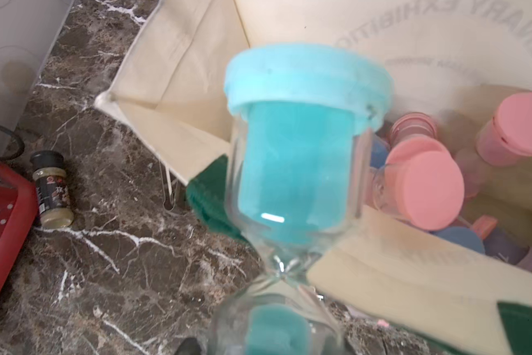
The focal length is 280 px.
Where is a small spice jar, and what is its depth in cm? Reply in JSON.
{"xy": [56, 214], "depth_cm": 39.0}
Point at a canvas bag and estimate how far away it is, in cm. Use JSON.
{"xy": [478, 25], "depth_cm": 18.7}
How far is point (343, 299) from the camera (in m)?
0.129
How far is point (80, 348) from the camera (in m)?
0.372
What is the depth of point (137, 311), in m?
0.365
